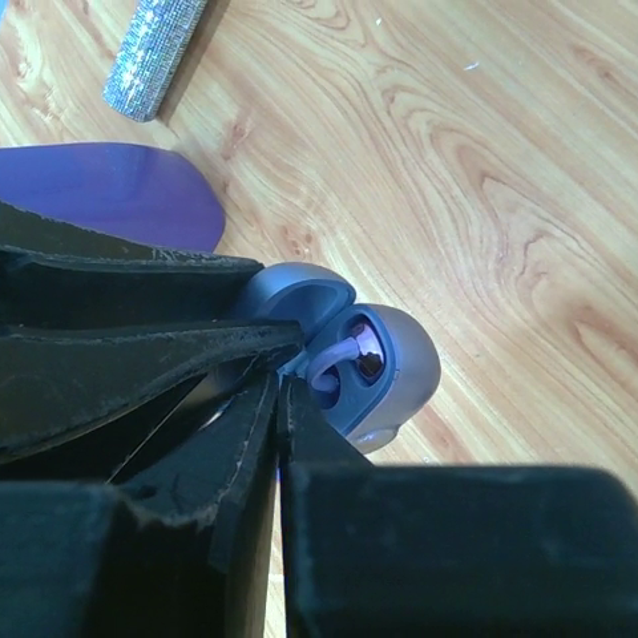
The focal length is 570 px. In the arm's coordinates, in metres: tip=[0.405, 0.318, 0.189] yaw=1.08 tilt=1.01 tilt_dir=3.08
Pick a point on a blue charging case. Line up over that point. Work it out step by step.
Blue charging case: at (297, 291)
Going straight down, the gripper lands at: (278, 384)
Offset right in the picture ≈ 0.011 m
Offset up in the picture ≈ 0.023 m
Picture right, in the arm's axes = (cos(yaw), sin(yaw)) = (cos(1.08), sin(1.08)) = (0.471, 0.882)
Picture up, in the arm's axes = (-sin(yaw), cos(yaw)) = (-0.882, 0.471)
Move = offset right × picture right + offset up × picture up = 0.011 × (0.471, 0.882) + 0.023 × (-0.882, 0.471) = (-0.015, 0.021) m
Goal = tip + move = (0.405, 0.318) + (-0.015, 0.021) = (0.390, 0.339) m
Distance to move = √((-0.015)² + 0.021²) = 0.026 m
Lined up to begin with (within 0.02 m)? 0.026 ≥ 0.02, so no
